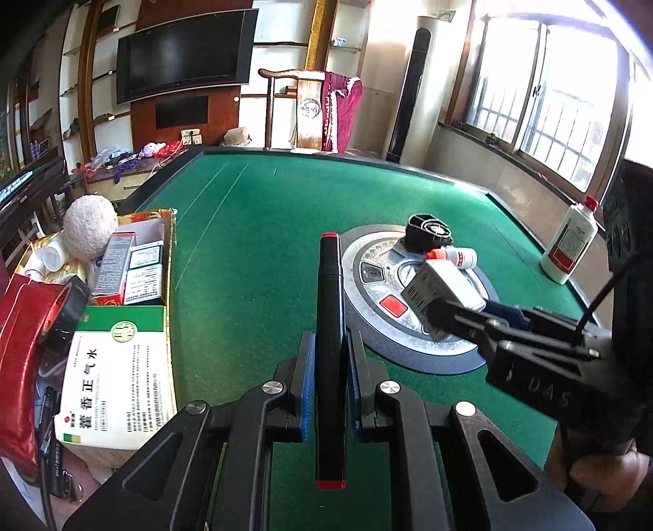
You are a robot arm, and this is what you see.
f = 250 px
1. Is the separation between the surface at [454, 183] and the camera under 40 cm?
nope
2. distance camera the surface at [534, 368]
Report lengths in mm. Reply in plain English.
The surface at [534, 368] is at a depth of 64 mm.
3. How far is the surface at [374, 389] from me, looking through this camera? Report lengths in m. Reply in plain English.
Seen from the camera, the surface at [374, 389] lies at a depth of 0.08 m.
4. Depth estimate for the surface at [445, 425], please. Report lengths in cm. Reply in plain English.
From where the picture was taken, the surface at [445, 425] is about 6 cm away.
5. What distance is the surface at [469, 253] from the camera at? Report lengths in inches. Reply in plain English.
The surface at [469, 253] appears at a camera distance of 11 in.
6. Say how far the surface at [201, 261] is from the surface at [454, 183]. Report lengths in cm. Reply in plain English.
The actual distance between the surface at [201, 261] and the surface at [454, 183] is close to 64 cm.
